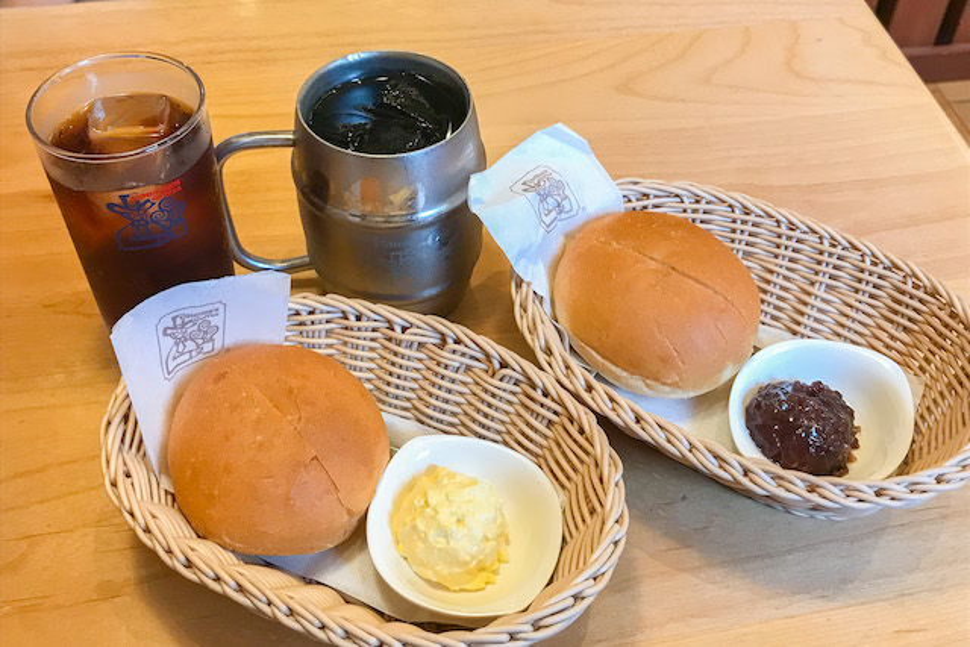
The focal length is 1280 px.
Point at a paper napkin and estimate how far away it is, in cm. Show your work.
Location: (191, 341)
Edges: (131, 397), (276, 271)
Apparent span = √((276 - 131)² + (397 - 271)²) = 192 px
Actual span ≈ 8.3 cm
Distance from the camera = focal length · actual span / apparent span = 1280 · 8.3 / 192 = 55.3 cm
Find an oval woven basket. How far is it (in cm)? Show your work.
Location: (804, 306)
Edges: (513, 275), (967, 406)
Apparent span = √((967 - 513)² + (406 - 275)²) = 473 px
Actual span ≈ 23.1 cm
Distance from the camera = focal length · actual span / apparent span = 1280 · 23.1 / 473 = 62.5 cm
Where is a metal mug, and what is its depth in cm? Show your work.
Location: (379, 197)
Edges: (312, 76), (443, 312)
Apparent span = √((443 - 312)² + (312 - 76)²) = 270 px
Actual span ≈ 12.3 cm
Distance from the camera = focal length · actual span / apparent span = 1280 · 12.3 / 270 = 58.3 cm
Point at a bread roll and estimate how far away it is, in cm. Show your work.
Location: (275, 450)
Edges: (168, 440), (387, 461)
Apparent span = √((387 - 168)² + (461 - 440)²) = 220 px
Actual span ≈ 9.1 cm
Distance from the camera = focal length · actual span / apparent span = 1280 · 9.1 / 220 = 52.9 cm
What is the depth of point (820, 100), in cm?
79.0
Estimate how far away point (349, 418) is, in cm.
54.5
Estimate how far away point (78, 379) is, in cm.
61.5
